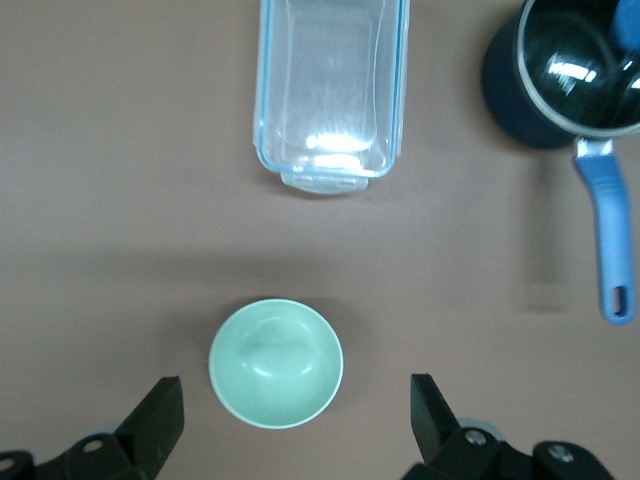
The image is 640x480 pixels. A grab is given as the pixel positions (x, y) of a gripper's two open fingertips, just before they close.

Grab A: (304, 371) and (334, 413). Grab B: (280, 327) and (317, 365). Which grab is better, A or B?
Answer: A

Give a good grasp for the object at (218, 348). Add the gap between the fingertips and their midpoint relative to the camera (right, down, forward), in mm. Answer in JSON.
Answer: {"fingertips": [[305, 347], [330, 408]], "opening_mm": 74, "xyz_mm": [-5, 149, 422]}

